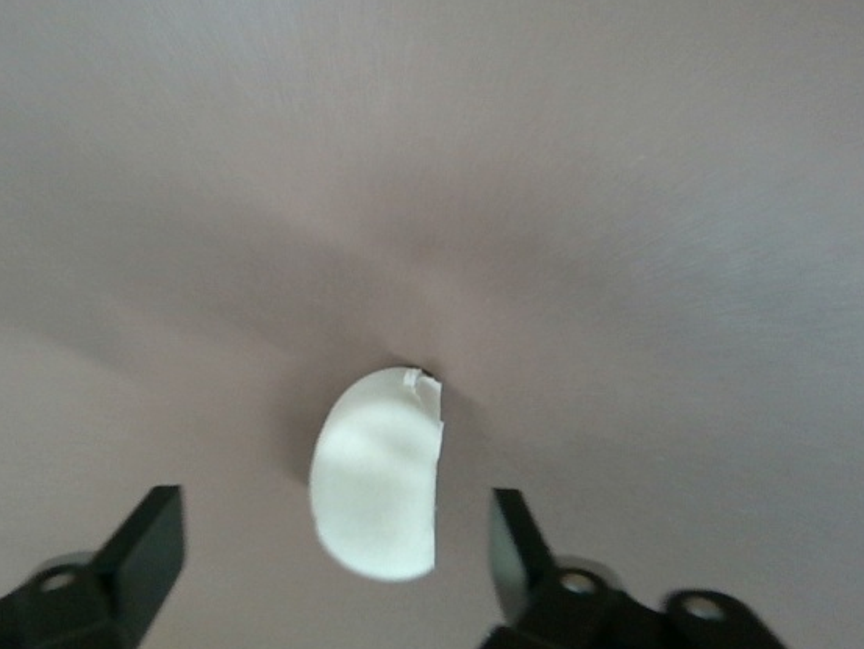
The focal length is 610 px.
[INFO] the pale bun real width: 4 cm
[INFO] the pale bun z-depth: 19 cm
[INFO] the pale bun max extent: 7 cm
